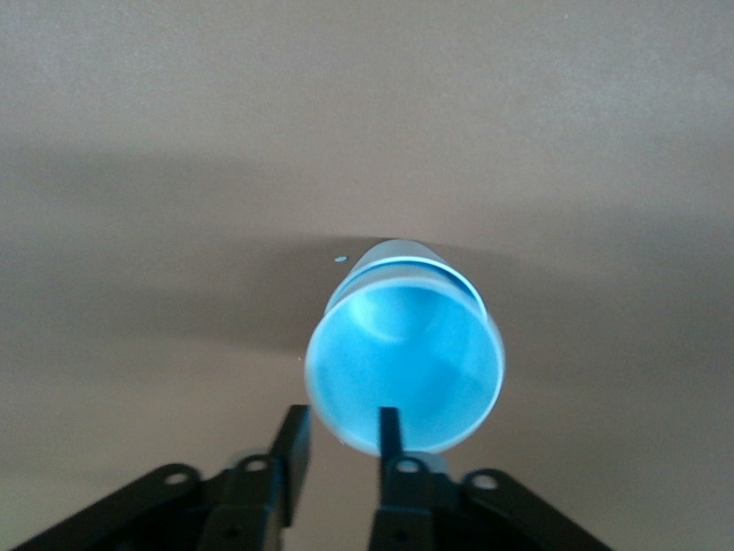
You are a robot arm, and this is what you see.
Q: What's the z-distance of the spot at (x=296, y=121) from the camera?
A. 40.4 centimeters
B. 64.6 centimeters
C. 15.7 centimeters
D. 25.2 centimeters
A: D
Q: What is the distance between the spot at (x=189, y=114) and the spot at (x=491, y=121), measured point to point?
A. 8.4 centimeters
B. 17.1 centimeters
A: B
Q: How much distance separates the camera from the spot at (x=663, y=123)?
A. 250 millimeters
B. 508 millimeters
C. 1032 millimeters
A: A
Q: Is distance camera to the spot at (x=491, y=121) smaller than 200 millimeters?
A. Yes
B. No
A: B
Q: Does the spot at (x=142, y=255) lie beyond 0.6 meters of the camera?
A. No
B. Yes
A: A
